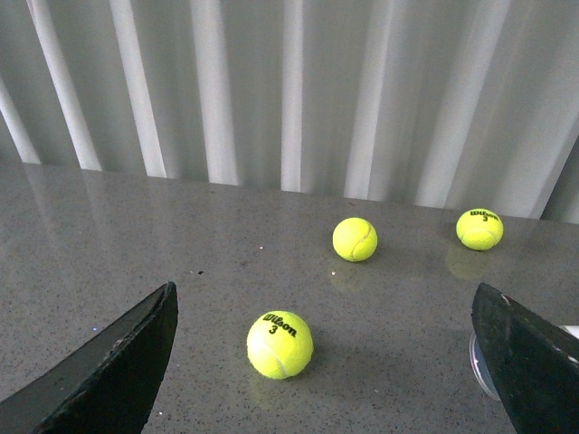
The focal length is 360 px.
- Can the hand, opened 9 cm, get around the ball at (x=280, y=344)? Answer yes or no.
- yes
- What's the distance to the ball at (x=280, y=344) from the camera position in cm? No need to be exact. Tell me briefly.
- It's about 35 cm away.
